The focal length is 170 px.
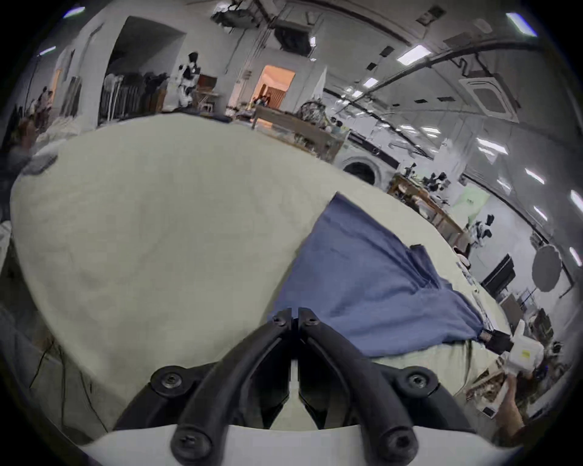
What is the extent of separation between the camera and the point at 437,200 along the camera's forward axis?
11.021 ft

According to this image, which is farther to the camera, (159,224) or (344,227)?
(344,227)

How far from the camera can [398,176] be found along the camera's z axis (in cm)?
144.8

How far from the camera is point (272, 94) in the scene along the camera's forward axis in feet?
15.552

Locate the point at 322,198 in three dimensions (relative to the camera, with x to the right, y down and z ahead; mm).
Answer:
(84, -94, 457)

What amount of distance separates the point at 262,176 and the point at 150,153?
286 millimetres

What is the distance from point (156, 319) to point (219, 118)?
0.968 m

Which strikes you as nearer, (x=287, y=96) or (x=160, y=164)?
(x=160, y=164)

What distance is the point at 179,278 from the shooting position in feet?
0.497

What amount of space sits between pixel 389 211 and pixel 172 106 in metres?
3.951

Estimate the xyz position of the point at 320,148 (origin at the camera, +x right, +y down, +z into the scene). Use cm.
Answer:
(30.7, -90.3, 167.3)

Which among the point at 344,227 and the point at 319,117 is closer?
the point at 344,227

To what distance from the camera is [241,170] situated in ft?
1.258

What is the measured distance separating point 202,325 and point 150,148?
435 millimetres

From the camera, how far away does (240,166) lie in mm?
405

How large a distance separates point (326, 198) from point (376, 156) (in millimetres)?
1261

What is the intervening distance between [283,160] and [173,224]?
1.628 ft

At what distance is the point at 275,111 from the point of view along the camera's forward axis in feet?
4.210

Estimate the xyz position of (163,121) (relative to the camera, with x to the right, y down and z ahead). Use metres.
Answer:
(-0.522, -0.457, 0.479)

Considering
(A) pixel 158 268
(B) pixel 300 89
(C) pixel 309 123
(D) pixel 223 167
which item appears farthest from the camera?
(B) pixel 300 89

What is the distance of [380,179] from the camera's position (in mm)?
1479

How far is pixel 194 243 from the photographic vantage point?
0.625 ft

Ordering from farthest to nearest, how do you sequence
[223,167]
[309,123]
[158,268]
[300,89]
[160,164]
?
[300,89]
[309,123]
[223,167]
[160,164]
[158,268]
